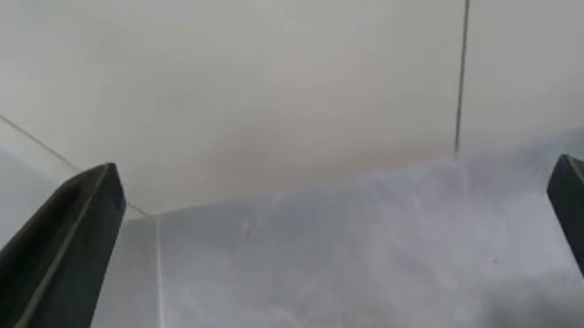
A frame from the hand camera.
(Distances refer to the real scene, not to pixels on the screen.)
[request] Give me the direct distance from point x=171, y=57 to point x=102, y=126. Reply in plain English.
[reply] The 3D distance between point x=171, y=57 and point x=102, y=126 comes to 10.2 centimeters.
[request] Give me the direct distance from point x=268, y=94 to point x=382, y=155. Reply in plain English.
[reply] The 3D distance between point x=268, y=94 and point x=382, y=155 comes to 17.4 centimeters.
[request] Give me the direct distance from point x=20, y=256 to point x=448, y=148. Reply in plain English.
[reply] The 3D distance between point x=20, y=256 and point x=448, y=148 comes to 54.5 centimeters.
[request] Tell me the distance between the camera and point x=102, y=126. Reply in plain English.
[reply] Seen from the camera, point x=102, y=126 lies at a depth of 46.3 centimeters.
[request] How far is point x=20, y=256 from where the picture was taken? Reply in plain English.
[reply] From where the picture was taken, point x=20, y=256 is about 9.3 centimeters away.
